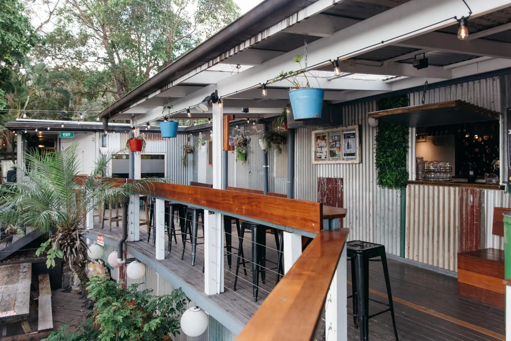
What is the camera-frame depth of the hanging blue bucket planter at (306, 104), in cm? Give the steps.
Opposite edges: (289, 100), (323, 100)
Real size across the view ≈ 24.3 cm
Apparent size = 323 − 289 = 34 px
Focal length ≈ 370 px
Depth = focal length × real size ÷ apparent size = 370 × 24.3 ÷ 34 = 264.4 cm
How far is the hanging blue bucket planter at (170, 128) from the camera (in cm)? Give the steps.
Opposite edges: (159, 124), (178, 124)
Real size across the view ≈ 28.1 cm
Apparent size = 178 − 159 = 19 px
Depth = focal length × real size ÷ apparent size = 370 × 28.1 ÷ 19 = 547.2 cm
